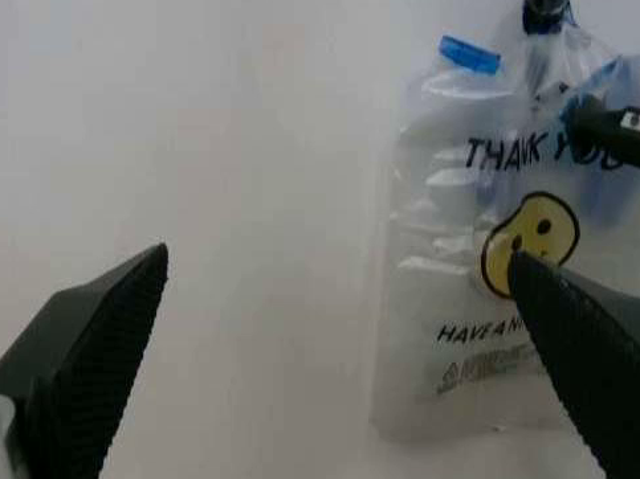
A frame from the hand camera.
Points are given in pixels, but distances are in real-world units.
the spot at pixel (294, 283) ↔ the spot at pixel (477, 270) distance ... 8.0 in
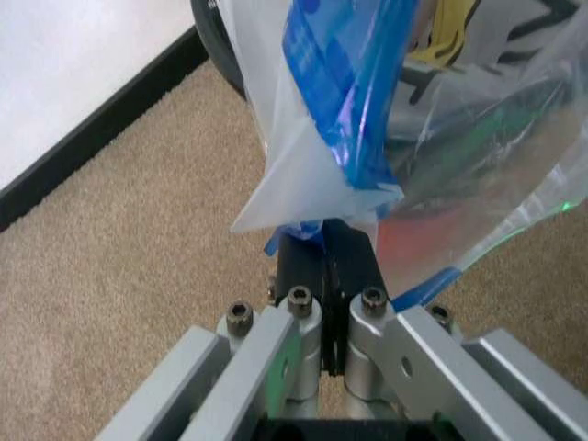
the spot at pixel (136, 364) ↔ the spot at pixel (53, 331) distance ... 6.5 in
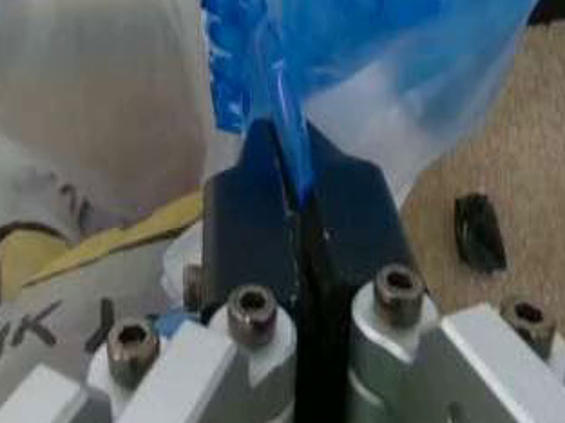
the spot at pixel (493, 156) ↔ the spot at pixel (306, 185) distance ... 18.0 in
